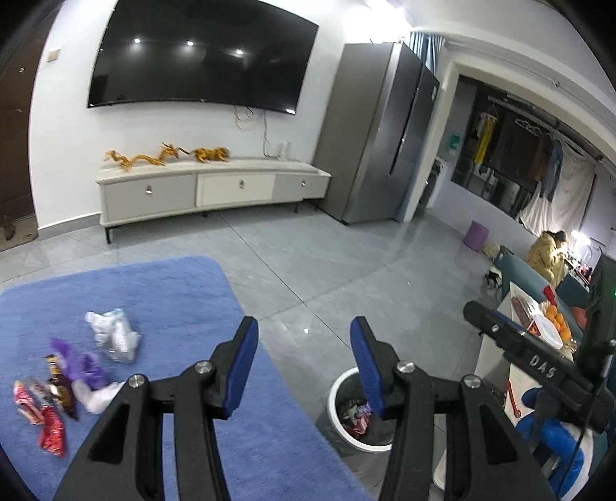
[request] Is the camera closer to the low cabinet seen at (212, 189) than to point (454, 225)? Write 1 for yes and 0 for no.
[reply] 1
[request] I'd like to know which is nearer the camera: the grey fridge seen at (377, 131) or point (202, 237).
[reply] point (202, 237)
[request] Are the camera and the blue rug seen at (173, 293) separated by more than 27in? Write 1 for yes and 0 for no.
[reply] 0
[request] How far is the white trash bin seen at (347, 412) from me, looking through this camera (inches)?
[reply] 24.7in
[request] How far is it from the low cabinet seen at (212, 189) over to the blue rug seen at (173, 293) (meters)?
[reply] 1.220m
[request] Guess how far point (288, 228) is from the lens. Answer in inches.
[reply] 70.2in
